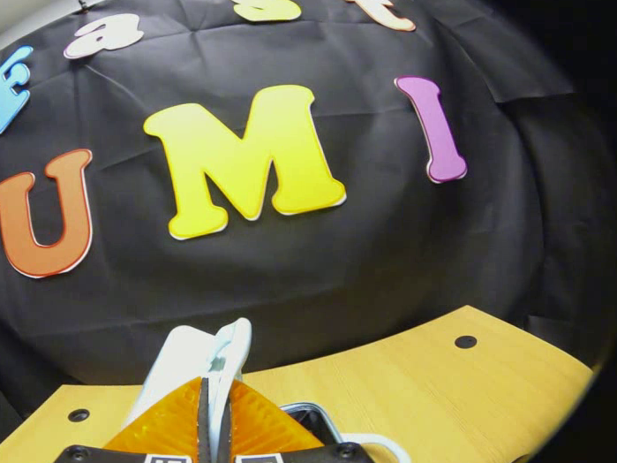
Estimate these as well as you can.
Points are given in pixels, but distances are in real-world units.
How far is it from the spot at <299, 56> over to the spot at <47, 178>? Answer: About 24.8 inches apart.
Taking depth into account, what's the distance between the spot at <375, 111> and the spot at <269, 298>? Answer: Roughly 19.4 inches in a straight line.
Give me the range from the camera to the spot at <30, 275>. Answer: The depth is 14.3 inches.
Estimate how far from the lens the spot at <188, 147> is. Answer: It's 18.0 inches away.
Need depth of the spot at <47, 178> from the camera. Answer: I'd say 15.0 inches.
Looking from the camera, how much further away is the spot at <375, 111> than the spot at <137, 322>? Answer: Looks like 4.7 inches.
